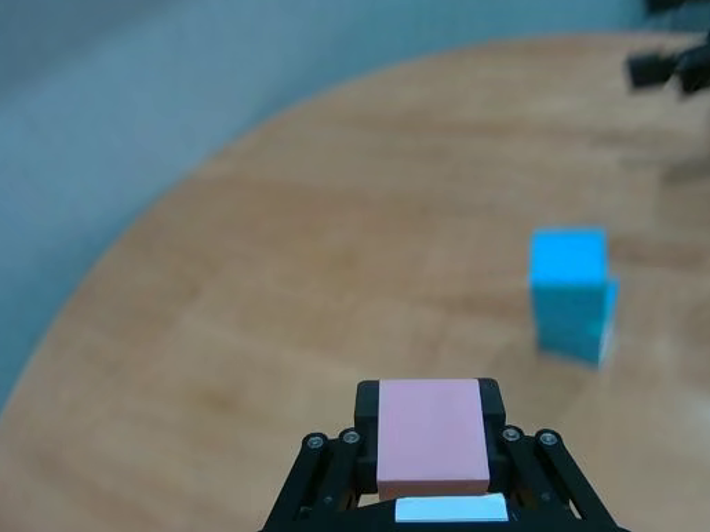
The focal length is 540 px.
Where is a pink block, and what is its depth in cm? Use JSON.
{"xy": [432, 434], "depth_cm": 14.2}
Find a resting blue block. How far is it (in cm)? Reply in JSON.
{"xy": [572, 287], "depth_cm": 21.9}
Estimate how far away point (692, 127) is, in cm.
35.2
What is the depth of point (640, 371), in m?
0.248
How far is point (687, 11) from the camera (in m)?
1.230
